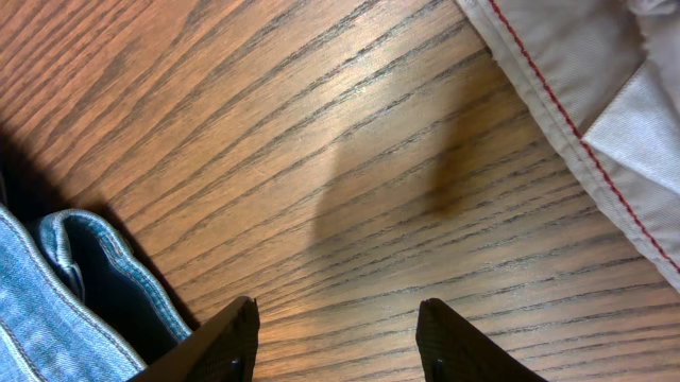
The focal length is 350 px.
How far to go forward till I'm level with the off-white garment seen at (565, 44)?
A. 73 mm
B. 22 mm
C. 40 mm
B.
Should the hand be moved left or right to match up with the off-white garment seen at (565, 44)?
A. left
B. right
B.
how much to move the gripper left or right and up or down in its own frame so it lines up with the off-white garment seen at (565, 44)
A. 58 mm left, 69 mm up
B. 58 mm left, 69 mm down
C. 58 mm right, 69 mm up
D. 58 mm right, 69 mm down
C.
